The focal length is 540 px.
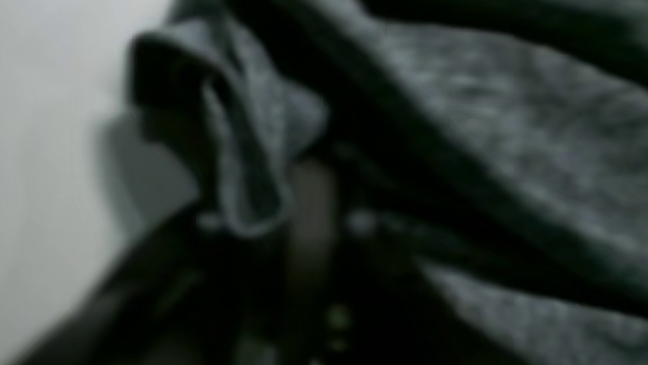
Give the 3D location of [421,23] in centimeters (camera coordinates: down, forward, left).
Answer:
(-3.4, 12.4, -2.1)

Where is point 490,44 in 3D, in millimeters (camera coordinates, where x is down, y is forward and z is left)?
(-30, 124, -35)

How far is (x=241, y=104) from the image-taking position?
0.330ft

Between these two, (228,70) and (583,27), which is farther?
(583,27)

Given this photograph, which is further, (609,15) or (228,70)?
(609,15)

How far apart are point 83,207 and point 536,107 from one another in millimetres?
100

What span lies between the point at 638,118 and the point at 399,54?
0.061 metres

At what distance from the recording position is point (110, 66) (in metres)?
0.108

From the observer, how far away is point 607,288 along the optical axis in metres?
0.126

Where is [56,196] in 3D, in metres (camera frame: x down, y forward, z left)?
(0.003, 0.104, 0.054)

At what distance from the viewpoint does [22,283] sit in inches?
3.96

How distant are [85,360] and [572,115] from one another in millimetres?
114

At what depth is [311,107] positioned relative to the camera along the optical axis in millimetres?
112

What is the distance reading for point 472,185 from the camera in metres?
0.117

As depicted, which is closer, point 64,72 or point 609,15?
point 64,72

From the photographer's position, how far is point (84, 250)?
104 millimetres

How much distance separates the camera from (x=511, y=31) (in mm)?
126

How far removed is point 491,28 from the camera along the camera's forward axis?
0.413 feet

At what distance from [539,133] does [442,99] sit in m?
0.026

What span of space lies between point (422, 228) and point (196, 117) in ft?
0.173

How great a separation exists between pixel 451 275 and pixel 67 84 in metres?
0.089
